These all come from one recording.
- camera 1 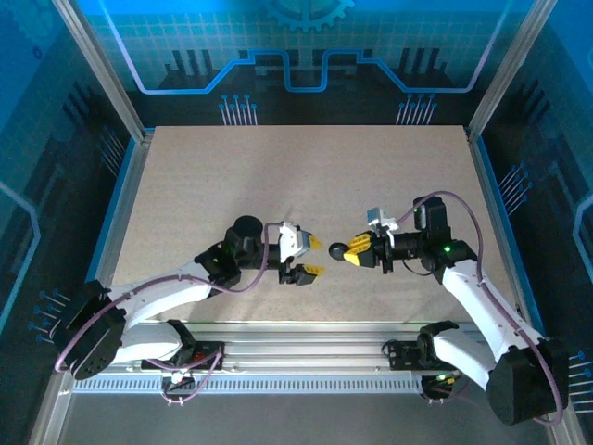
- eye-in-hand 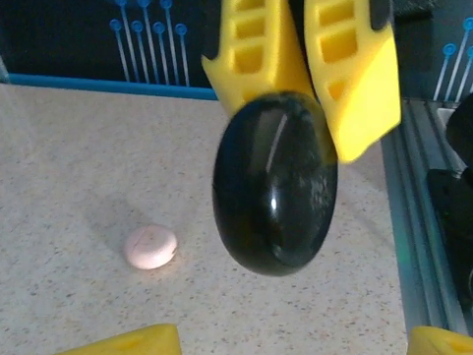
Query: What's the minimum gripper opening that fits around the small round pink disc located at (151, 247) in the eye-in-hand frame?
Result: The estimated width of the small round pink disc located at (151, 247) in the eye-in-hand frame is 4.7 centimeters.
